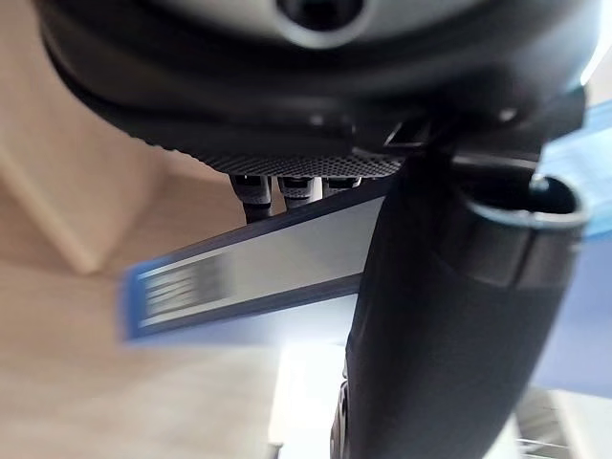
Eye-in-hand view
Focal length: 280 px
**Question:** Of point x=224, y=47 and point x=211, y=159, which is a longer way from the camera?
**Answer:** point x=211, y=159

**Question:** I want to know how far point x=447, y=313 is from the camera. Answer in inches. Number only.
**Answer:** 1.9

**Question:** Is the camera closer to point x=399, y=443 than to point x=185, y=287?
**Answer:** yep

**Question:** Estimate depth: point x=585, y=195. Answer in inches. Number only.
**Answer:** 4.1

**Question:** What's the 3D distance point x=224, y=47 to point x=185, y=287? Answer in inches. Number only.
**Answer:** 3.2

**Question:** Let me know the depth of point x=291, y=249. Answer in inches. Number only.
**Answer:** 3.7

